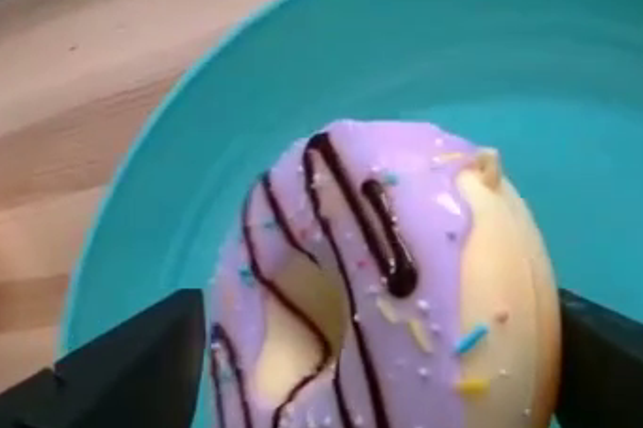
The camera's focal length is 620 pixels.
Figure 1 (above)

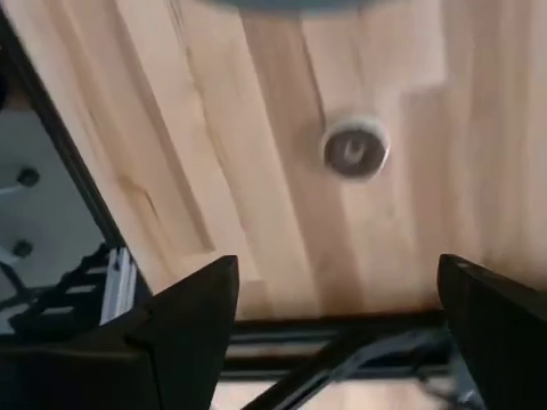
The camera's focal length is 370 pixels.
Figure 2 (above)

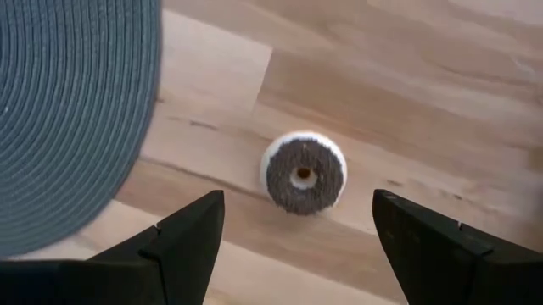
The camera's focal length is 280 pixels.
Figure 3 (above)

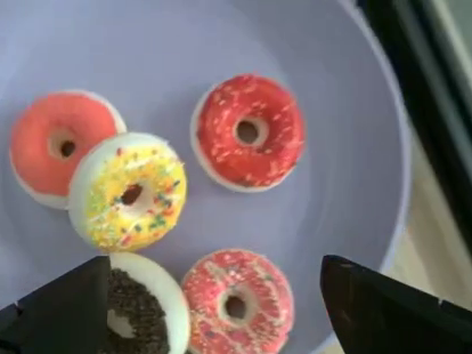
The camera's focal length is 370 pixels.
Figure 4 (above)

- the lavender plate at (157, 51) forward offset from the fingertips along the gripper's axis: 89 millimeters
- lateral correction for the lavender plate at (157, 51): left
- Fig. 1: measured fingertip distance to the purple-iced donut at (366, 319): 26 millimeters
